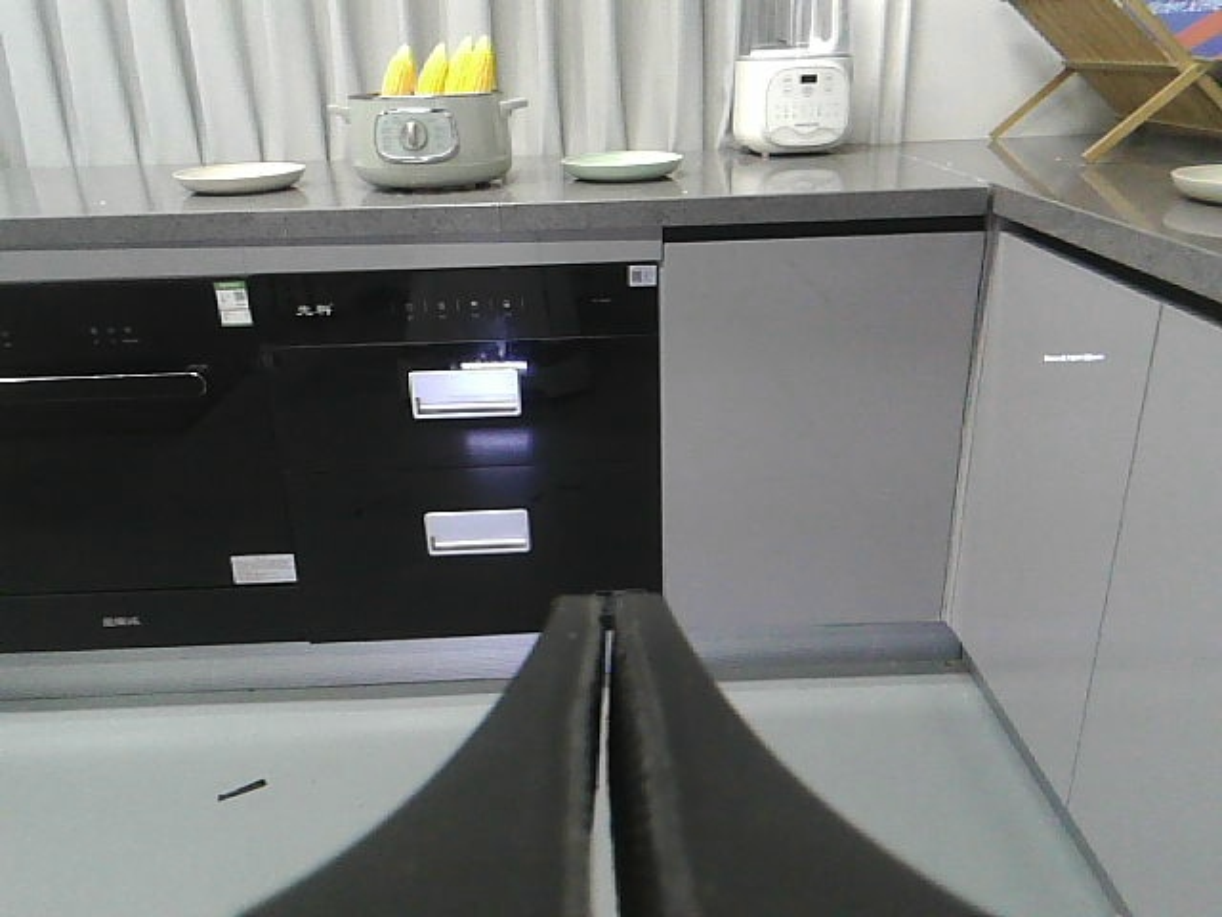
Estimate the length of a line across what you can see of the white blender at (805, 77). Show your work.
Actual size ≈ 20.8 cm
Endpoints: (736, 77), (850, 77)
Size in pixels = 850 − 736 = 114 px
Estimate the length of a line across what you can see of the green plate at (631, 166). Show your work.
Actual size ≈ 18.0 cm
Endpoints: (562, 166), (676, 166)
Size in pixels = 676 − 562 = 114 px
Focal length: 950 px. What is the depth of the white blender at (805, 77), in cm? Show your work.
Depth = focal length × actual size ÷ size in pixels = 950 × 20.8 ÷ 114 = 173.3 cm
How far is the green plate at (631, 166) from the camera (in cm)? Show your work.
Depth = focal length × actual size ÷ size in pixels = 950 × 18.0 ÷ 114 = 150.0 cm
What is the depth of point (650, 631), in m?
0.104
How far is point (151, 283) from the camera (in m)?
1.369
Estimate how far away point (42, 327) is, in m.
1.389
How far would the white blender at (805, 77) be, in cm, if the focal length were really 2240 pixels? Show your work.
Depth = focal length × actual size ÷ size in pixels = 2240 × 20.8 ÷ 114 = 408.7 cm
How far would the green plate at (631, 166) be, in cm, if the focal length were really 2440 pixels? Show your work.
Depth = focal length × actual size ÷ size in pixels = 2440 × 18.0 ÷ 114 = 385.3 cm
